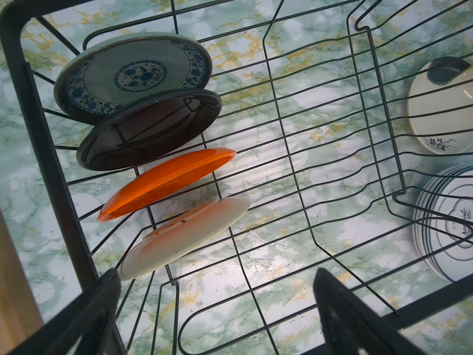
**Question:** Which side edge of the image is the blue-patterned plate at pixel (134, 77) close to, right or left?
**Answer:** left

**Question:** Which direction, right or left, would you tug the blue-patterned plate at pixel (134, 77) to get it farther from the middle of the image?
**Answer:** left

